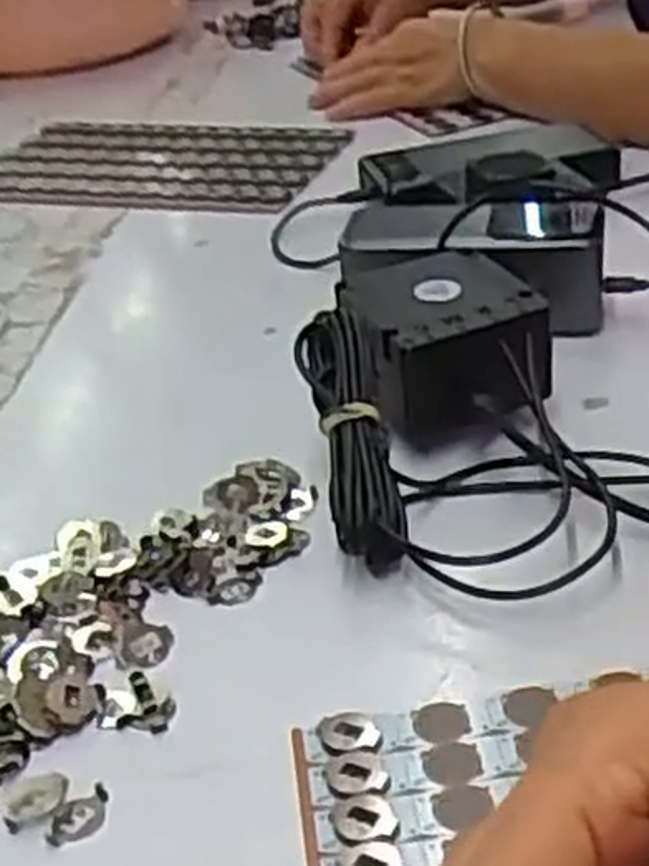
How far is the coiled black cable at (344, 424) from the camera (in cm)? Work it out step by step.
Endpoints: (322, 310), (383, 577)
Actual span: about 10.7 cm
Span in pixels = sqrt((383 - 322)^2 + (577 - 310)^2) = 274 px
Focal length: about 1160 px
Distance = focal length * actual span / span in pixels = 1160 * 10.7 / 274 = 45.3 cm
